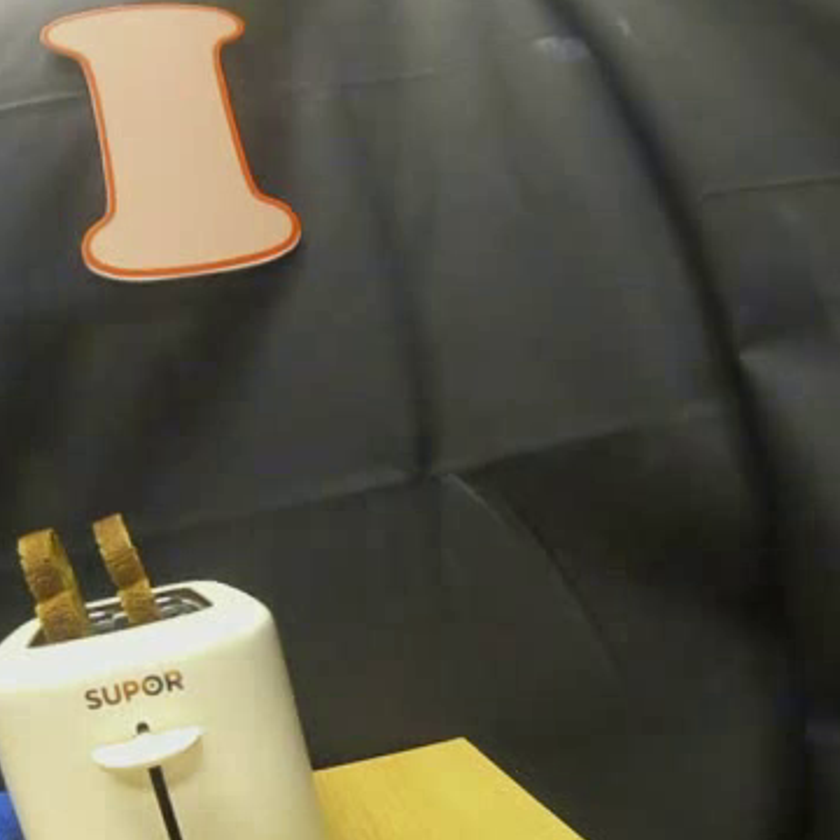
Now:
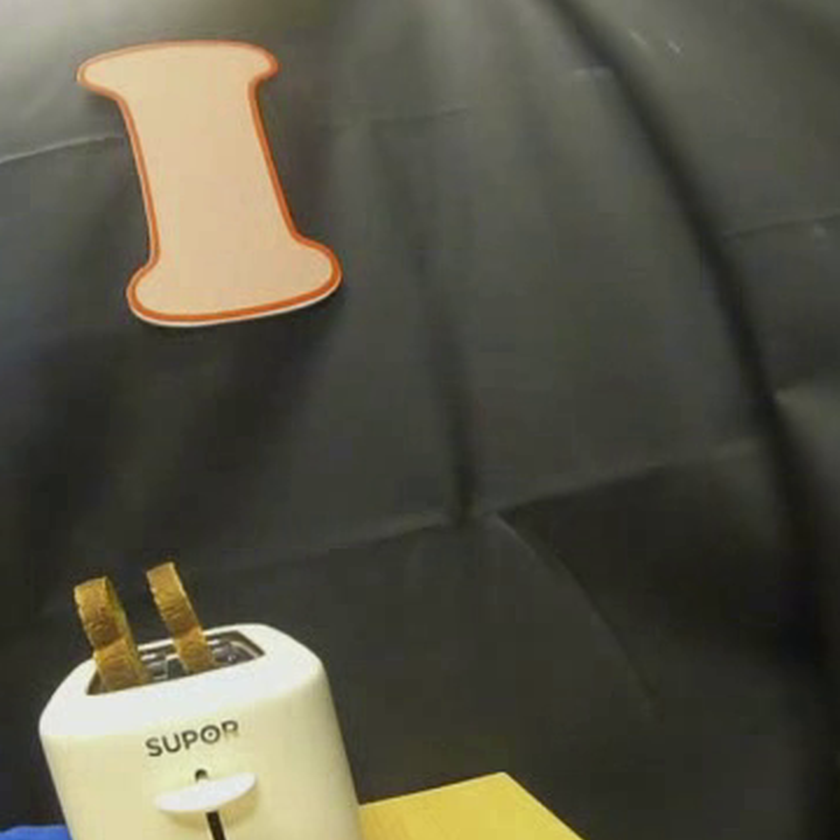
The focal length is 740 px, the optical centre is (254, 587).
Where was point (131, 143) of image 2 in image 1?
[92, 101]
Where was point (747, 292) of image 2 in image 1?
[715, 255]
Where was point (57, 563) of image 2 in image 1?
[5, 522]
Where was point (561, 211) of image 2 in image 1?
[526, 173]
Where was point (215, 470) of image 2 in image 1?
[167, 427]
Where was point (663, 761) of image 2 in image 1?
[626, 728]
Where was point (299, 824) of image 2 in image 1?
[248, 785]
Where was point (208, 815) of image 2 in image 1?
[150, 771]
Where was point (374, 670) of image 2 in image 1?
[328, 630]
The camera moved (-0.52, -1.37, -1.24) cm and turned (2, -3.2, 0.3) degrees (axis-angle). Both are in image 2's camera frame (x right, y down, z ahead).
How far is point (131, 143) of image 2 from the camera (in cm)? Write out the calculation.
Match in image 1: (92, 101)
Lens distortion: too large to triangulate
Depth by eye ≈ 50.5 cm
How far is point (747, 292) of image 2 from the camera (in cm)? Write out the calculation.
Match in image 1: (715, 255)
Lens distortion: too large to triangulate
Depth by eye ≈ 37.0 cm
